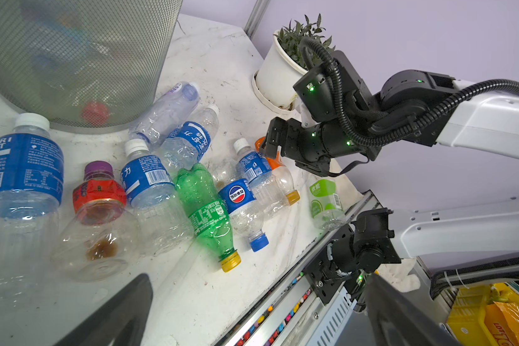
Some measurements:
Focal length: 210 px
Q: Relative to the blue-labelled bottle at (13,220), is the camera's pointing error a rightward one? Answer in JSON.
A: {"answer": "yes"}
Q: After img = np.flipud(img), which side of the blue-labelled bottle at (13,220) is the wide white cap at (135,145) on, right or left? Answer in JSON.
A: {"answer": "right"}
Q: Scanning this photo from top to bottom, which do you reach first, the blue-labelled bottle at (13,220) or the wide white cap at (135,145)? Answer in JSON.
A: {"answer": "the wide white cap"}
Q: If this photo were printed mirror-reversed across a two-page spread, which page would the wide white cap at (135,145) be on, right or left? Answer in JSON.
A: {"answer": "right"}
